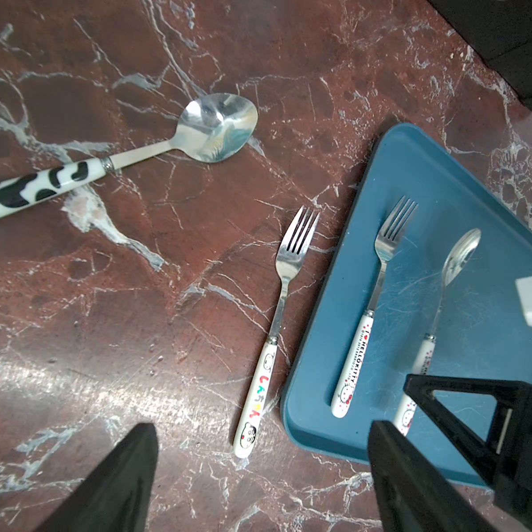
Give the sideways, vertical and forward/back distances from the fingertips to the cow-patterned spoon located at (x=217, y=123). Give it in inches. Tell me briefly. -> You'd move 1.1in to the left, 3.1in up and 5.2in forward.
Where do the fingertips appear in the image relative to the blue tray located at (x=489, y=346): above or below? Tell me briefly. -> In the image, the fingertips are below the blue tray located at (x=489, y=346).
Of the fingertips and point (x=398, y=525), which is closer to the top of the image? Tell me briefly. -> The fingertips are nearer the top of the image than point (x=398, y=525).
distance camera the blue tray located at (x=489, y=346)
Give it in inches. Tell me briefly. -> Roughly 13.0in from the viewpoint.
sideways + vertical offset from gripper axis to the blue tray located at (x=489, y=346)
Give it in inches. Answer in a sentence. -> It's 9.9in to the right and 5.4in down in the gripper's frame.
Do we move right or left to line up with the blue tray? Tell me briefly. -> Right, no doubt.
